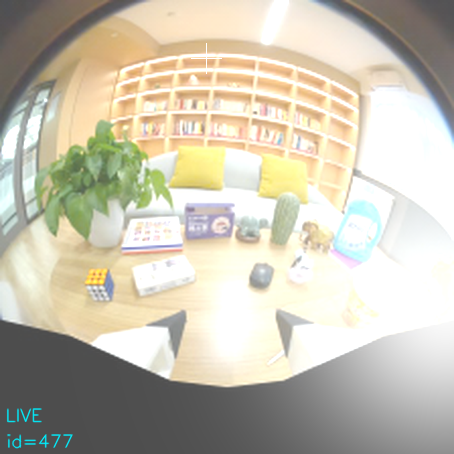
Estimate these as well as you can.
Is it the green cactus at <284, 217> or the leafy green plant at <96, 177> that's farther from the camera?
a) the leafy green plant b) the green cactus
b
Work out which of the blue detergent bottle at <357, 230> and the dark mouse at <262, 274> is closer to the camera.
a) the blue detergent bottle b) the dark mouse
b
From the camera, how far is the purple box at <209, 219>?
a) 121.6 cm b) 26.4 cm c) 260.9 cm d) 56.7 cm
d
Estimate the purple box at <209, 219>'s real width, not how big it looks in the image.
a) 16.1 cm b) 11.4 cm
a
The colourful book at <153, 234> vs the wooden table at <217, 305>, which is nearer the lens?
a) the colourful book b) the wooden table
b
